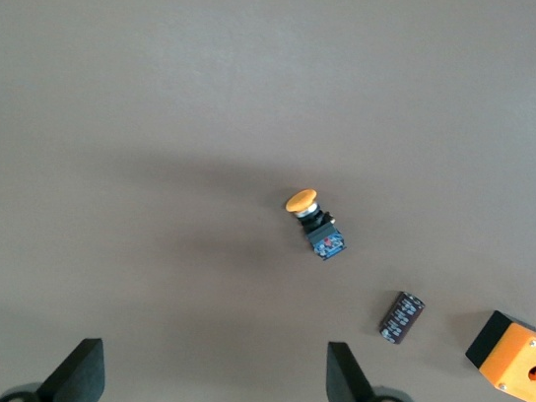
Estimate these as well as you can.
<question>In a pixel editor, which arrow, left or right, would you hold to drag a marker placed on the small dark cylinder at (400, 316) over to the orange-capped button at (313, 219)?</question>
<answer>Left</answer>
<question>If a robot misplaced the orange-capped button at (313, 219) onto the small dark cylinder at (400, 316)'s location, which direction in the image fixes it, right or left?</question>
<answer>Left</answer>
